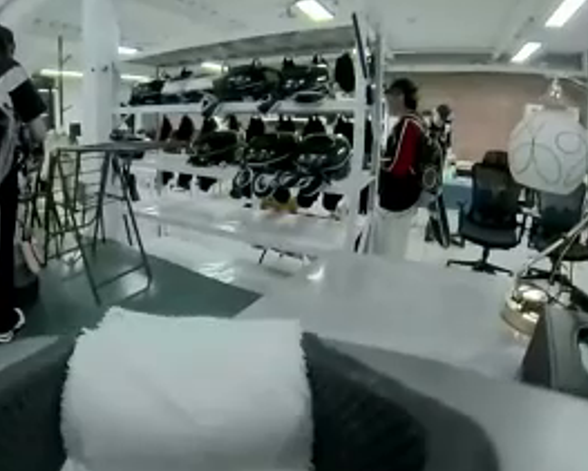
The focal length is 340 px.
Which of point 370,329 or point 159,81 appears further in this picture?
point 159,81

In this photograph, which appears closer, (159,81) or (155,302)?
(155,302)

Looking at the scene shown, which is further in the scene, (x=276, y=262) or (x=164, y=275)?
(x=276, y=262)

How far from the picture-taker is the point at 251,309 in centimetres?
58.0

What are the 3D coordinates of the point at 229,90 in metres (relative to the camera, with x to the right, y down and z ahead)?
(-0.351, -0.848, 1.840)

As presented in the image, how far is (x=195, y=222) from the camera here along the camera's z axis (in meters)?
2.238

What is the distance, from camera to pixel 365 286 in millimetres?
706

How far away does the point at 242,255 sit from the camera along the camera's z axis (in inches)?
115.21

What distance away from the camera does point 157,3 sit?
9.184 ft

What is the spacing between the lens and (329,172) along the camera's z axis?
1.775m

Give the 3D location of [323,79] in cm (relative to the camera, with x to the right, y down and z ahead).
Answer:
(20.0, -88.1, 185.2)

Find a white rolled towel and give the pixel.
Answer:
[188, 393]

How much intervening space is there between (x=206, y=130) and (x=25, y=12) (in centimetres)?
244.5

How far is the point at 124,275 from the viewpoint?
2068 mm

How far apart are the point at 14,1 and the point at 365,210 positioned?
4149 mm

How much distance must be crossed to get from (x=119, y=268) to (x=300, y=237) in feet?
4.127

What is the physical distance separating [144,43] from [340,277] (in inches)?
209.64

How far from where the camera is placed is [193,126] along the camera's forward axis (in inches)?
107.78
